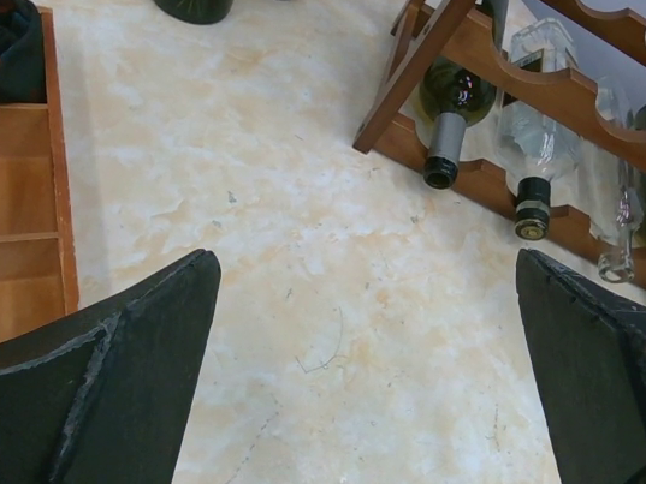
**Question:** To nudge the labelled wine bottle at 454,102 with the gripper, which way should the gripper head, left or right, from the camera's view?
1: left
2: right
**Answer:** 2

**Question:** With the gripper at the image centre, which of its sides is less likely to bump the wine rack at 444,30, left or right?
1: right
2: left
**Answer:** 2

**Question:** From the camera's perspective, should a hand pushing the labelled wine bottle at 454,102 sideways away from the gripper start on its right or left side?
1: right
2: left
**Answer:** 2

